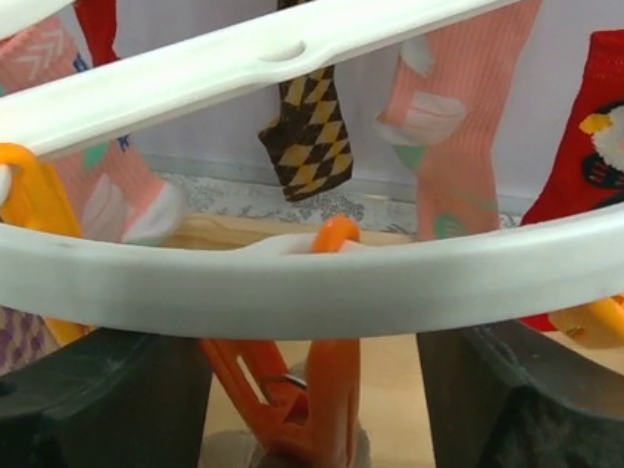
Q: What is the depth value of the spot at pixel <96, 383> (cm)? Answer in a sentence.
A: From where the picture was taken, the spot at pixel <96, 383> is about 7.9 cm away.
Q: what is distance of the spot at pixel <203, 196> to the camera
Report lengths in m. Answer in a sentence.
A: The spot at pixel <203, 196> appears at a camera distance of 0.694 m.
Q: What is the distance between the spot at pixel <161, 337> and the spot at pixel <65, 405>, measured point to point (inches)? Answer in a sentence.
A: The distance from the spot at pixel <161, 337> to the spot at pixel <65, 405> is 1.3 in.
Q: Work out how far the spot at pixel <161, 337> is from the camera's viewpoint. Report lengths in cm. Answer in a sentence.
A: The spot at pixel <161, 337> sits 10.1 cm from the camera.
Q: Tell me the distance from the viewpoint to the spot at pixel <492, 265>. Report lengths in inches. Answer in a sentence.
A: The spot at pixel <492, 265> has a depth from the camera of 3.6 in.
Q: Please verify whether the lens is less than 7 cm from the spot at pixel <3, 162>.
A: no
